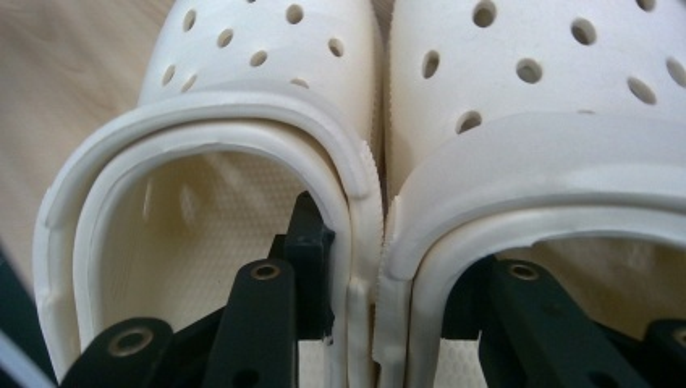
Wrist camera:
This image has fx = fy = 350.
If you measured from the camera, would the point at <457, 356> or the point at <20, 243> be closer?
point at <457, 356>

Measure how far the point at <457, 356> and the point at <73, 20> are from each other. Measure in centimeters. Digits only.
31.2

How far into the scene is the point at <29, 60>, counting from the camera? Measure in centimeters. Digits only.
23.6

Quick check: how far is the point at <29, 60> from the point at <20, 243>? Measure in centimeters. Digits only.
12.6

